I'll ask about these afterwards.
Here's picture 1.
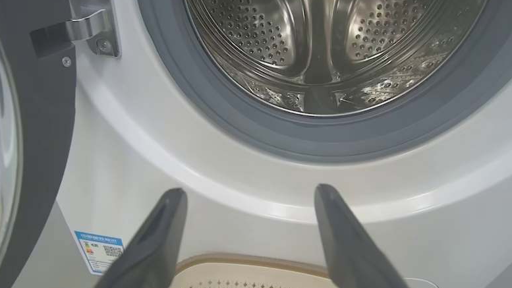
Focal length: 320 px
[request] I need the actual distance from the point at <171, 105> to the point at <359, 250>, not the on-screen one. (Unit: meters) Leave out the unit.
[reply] 0.264
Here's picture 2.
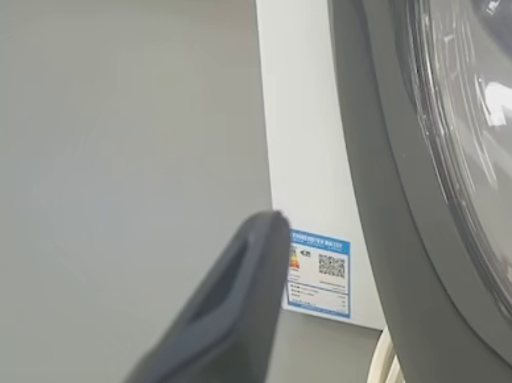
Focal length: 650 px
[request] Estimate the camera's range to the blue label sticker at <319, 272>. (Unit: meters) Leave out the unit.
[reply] 0.615
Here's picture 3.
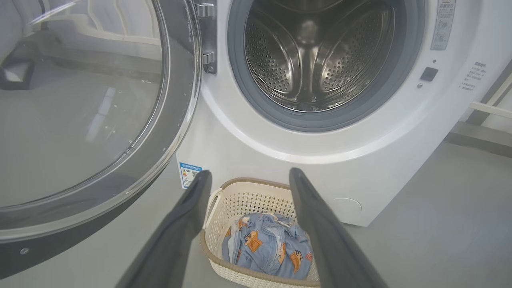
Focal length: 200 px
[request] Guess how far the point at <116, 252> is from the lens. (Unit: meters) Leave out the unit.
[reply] 0.459
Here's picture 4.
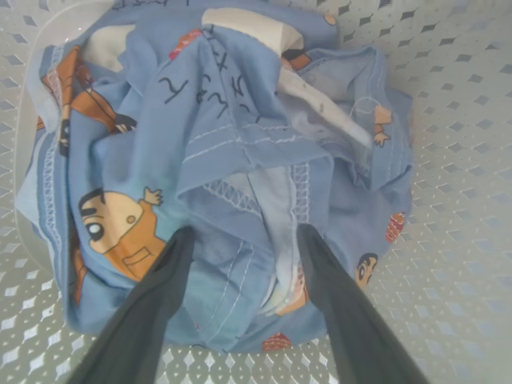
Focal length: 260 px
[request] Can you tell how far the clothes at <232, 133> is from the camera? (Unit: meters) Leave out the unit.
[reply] 0.087
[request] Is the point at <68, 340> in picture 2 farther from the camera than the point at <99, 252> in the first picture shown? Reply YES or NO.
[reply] YES
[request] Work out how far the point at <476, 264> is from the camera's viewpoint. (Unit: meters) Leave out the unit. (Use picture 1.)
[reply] 0.401
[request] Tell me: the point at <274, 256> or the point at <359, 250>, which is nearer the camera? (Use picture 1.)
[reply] point at <359, 250>
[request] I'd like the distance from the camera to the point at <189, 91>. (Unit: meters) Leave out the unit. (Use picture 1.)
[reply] 0.297
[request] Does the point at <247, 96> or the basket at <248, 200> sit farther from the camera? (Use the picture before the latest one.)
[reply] basket at <248, 200>
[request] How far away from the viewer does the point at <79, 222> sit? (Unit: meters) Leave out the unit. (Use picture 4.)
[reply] 0.102
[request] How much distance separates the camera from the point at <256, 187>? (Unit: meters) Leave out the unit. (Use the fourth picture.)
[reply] 0.089
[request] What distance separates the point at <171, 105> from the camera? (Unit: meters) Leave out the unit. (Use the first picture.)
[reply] 0.310
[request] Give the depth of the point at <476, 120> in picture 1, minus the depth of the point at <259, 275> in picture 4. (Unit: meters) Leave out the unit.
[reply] 0.199
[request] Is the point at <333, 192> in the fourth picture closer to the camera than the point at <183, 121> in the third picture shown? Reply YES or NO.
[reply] YES
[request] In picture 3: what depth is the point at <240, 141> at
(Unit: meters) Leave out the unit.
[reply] 0.451
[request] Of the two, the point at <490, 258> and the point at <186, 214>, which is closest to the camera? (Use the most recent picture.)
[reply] point at <186, 214>
